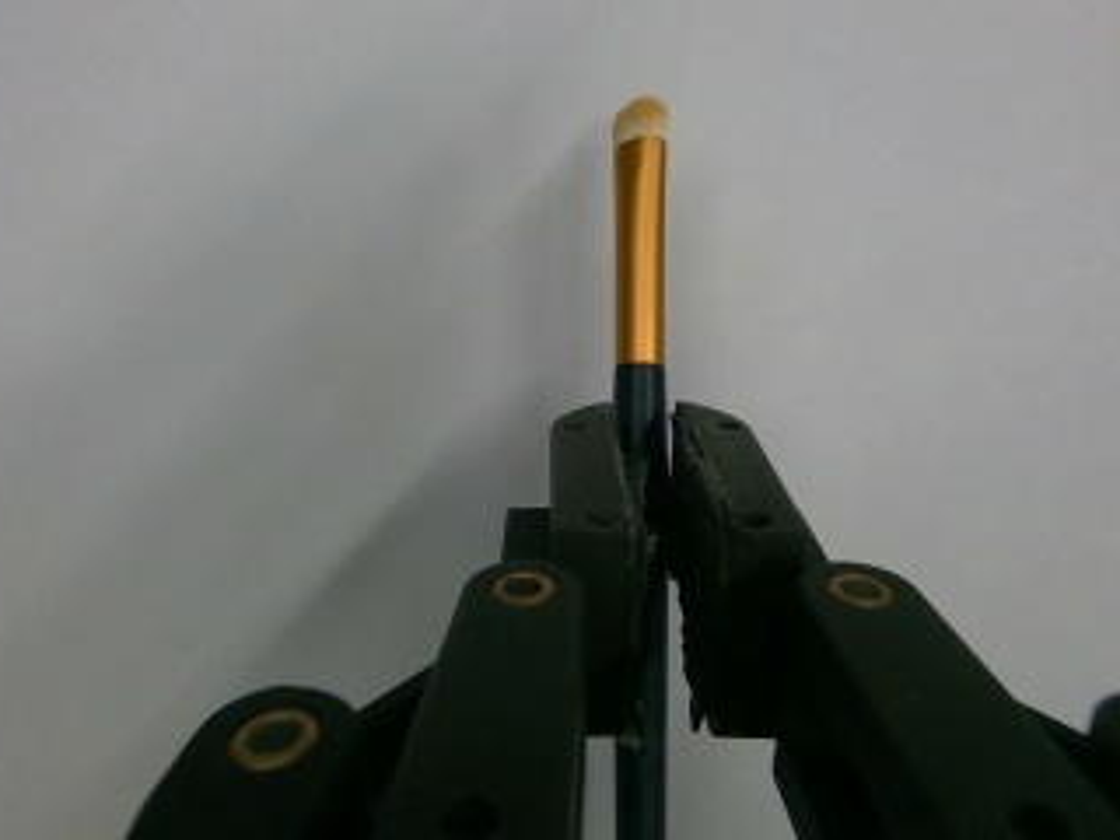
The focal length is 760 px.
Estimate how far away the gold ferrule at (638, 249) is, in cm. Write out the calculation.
Real size: about 2.8 cm
Endpoints: (638, 138), (638, 362)
Apparent size = 362 - 138 = 224 px
Depth = focal length * real size / apparent size = 760 * 2.8 / 224 = 9.5 cm
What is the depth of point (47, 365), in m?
0.13
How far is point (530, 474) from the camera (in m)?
0.13
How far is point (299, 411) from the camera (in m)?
0.13
